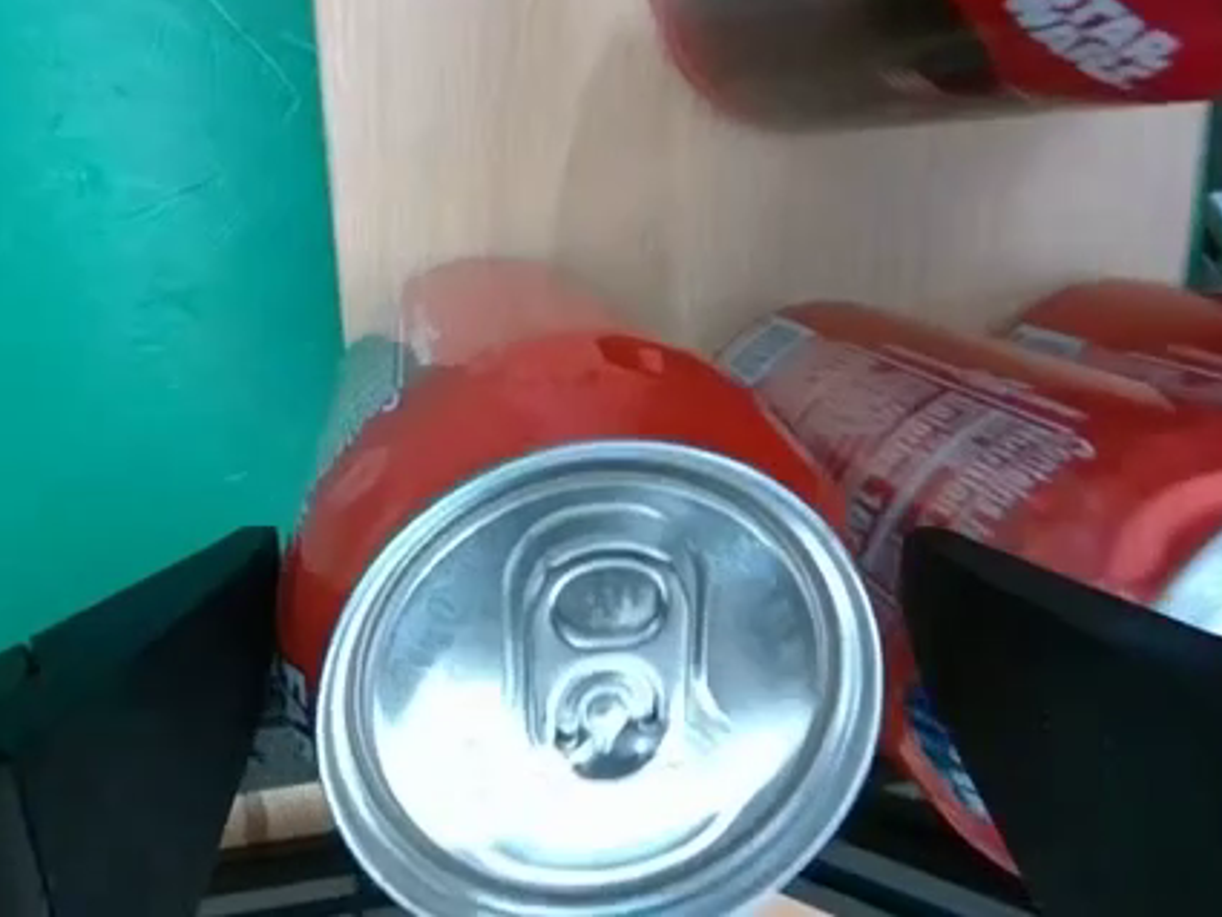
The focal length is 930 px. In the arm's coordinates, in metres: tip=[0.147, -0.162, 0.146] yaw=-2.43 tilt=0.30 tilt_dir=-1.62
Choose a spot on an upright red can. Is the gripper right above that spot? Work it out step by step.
Upright red can: at (585, 645)
Spot straight below the gripper: (594, 570)
Error right in the picture ≈ -0.009 m
Error up in the picture ≈ 0.001 m
Picture right, in the arm's axes = (cos(yaw), sin(yaw)) = (cos(-2.43), sin(-2.43)) = (-0.757, -0.653)
Picture up, in the arm's axes = (-sin(yaw), cos(yaw)) = (0.653, -0.757)
Move = error right × picture right + error up × picture up = -0.009 × (-0.757, -0.653) + 0.001 × (0.653, -0.757) = (0.007, 0.005) m
New position = tip + move = (0.147, -0.162) + (0.007, 0.005) = (0.154, -0.157) m
Distance to move = √(0.007² + 0.005²) = 0.009 m
Lined up (within 0.02 m)? 0.009 < 0.02, so yes
